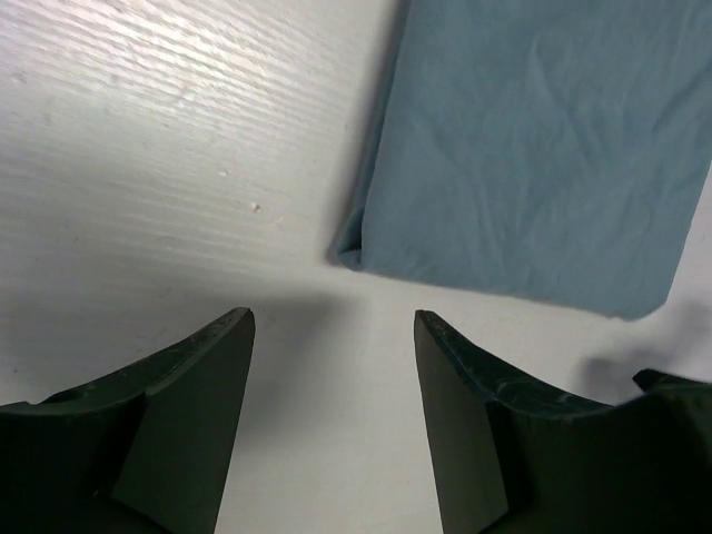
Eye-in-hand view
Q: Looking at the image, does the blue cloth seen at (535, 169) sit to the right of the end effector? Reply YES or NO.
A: YES
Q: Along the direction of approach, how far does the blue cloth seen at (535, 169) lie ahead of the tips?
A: That'd be 7.9 cm.
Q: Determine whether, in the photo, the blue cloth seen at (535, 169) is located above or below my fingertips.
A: The blue cloth seen at (535, 169) appears above the fingertips in the photo.
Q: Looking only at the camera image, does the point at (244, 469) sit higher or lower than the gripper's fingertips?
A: In the camera image, the point at (244, 469) appears lower than the gripper's fingertips.
